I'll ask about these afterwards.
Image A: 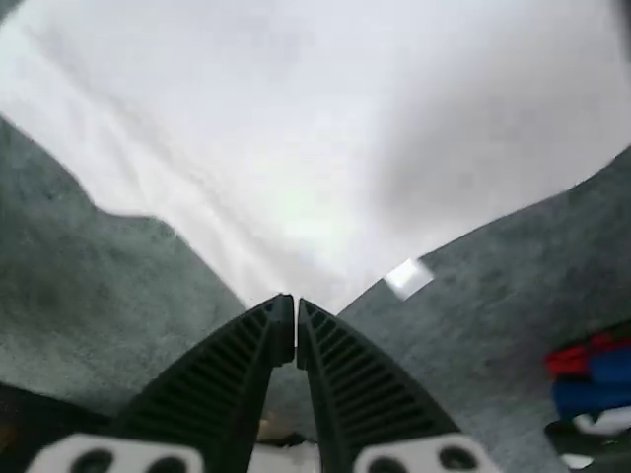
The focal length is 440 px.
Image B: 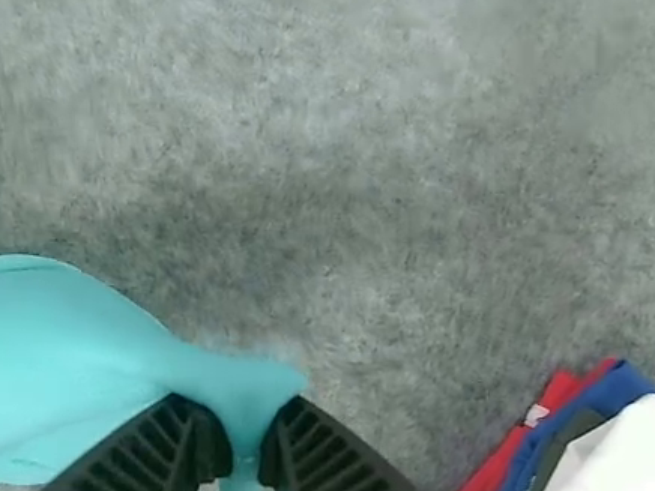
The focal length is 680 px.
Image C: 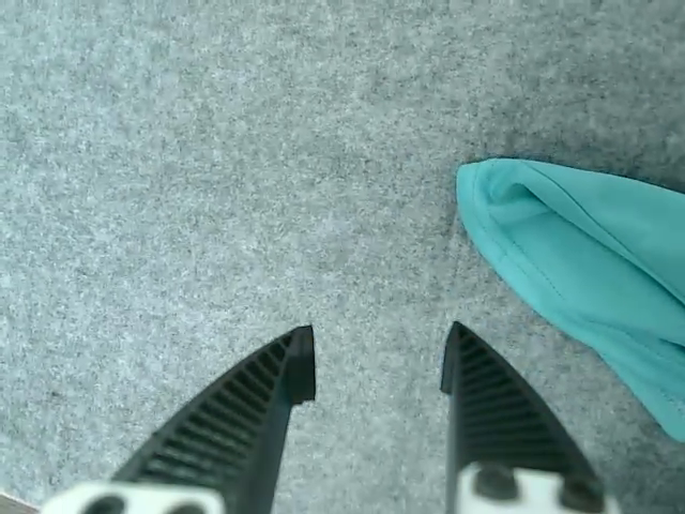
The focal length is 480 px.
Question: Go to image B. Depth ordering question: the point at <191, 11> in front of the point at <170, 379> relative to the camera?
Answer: No.

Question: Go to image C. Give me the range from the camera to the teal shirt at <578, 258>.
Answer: About 9.3 in from the camera.

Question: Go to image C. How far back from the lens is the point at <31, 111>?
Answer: Roughly 11.9 in from the viewpoint.

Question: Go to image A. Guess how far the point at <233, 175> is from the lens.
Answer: That's 7.1 in.

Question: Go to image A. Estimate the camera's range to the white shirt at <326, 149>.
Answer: The camera is 6.8 in from the white shirt at <326, 149>.

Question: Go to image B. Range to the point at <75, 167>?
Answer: The camera is 10.9 in from the point at <75, 167>.

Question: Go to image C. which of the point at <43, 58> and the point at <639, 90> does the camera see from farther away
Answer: The point at <43, 58> is further away.

